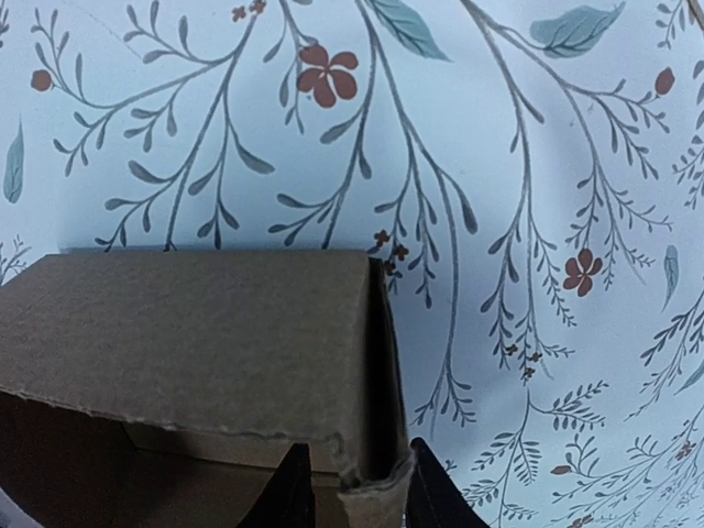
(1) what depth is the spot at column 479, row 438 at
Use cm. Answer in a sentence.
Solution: In this image, the depth of the spot at column 479, row 438 is roughly 12.4 centimetres.
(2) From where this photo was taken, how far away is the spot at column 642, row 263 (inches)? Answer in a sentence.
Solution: The spot at column 642, row 263 sits 3.7 inches from the camera.
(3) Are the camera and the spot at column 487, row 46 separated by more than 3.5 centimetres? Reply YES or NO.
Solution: YES
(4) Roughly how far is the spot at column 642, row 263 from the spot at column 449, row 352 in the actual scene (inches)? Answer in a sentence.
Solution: The segment joining the spot at column 642, row 263 and the spot at column 449, row 352 has a length of 2.7 inches.
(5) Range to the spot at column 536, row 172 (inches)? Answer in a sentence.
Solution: The spot at column 536, row 172 lies at roughly 3.4 inches from the camera.
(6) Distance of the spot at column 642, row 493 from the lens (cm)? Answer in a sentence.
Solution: Along the camera's viewing axis, the spot at column 642, row 493 is 15.0 centimetres out.
